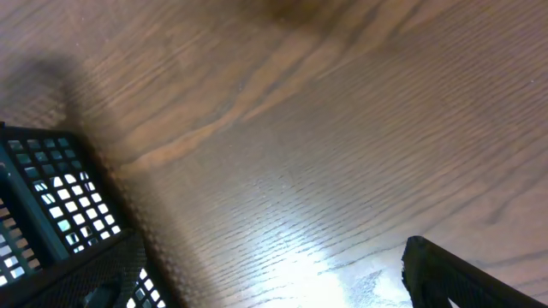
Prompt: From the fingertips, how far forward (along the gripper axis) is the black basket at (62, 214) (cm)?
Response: Approx. 10.4 cm.

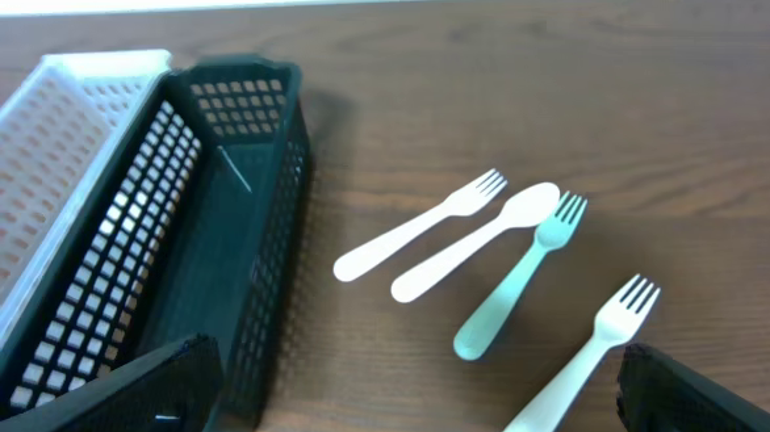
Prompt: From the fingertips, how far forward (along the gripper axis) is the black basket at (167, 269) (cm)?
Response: Approx. 22.3 cm.

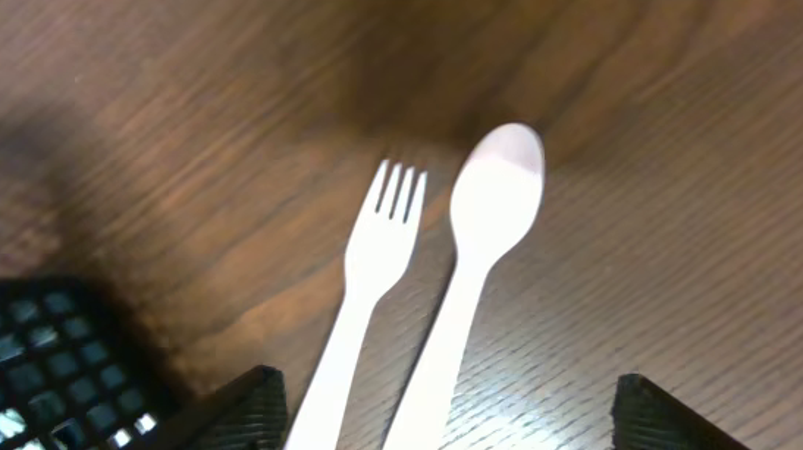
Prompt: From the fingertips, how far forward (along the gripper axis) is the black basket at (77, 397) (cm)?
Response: Approx. 5.6 cm.

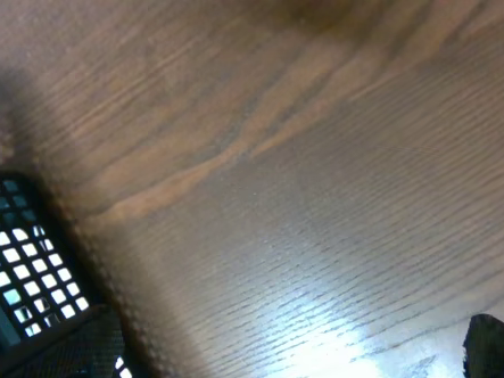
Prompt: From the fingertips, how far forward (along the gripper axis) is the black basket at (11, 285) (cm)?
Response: Approx. 10.4 cm.

